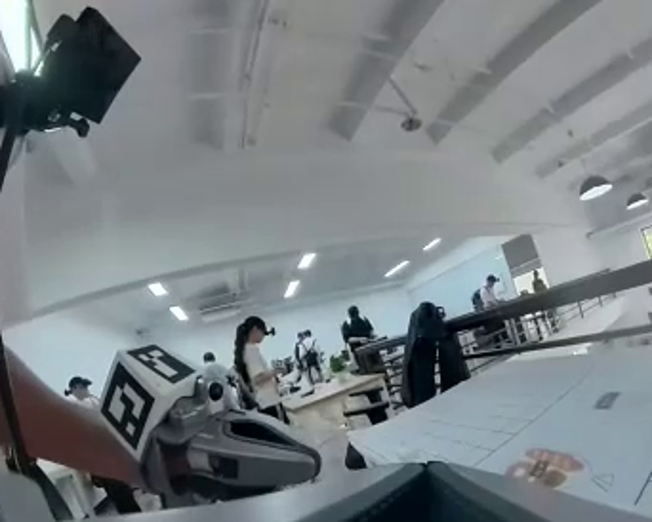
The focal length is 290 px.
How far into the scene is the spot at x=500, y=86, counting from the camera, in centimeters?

293

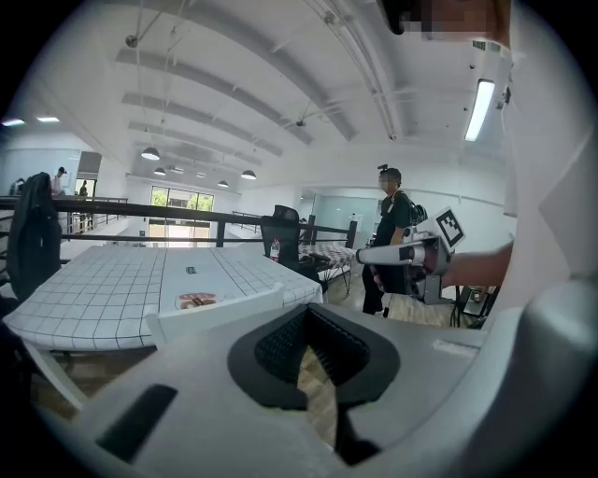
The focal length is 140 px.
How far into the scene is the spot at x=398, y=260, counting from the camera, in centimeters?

18

